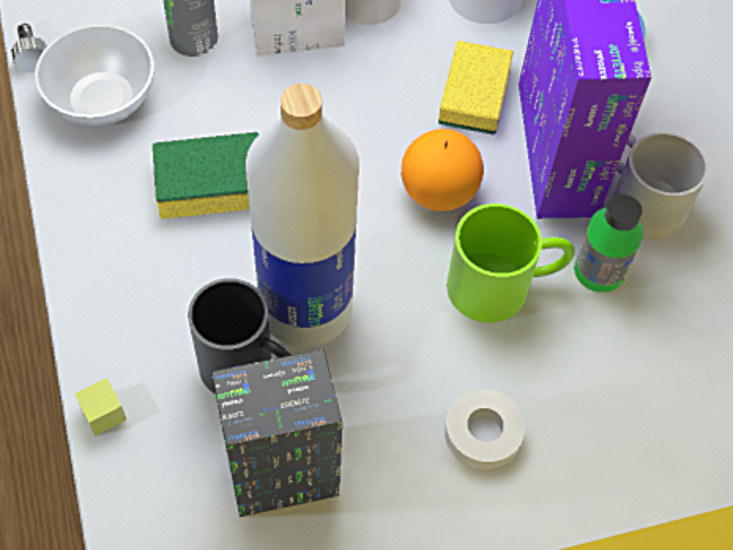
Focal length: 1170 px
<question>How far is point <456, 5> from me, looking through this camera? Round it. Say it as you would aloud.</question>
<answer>fifty-one inches</answer>
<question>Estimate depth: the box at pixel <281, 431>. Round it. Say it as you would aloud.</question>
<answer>thirty-four inches</answer>
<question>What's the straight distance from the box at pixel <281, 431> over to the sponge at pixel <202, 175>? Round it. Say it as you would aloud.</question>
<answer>fourteen inches</answer>
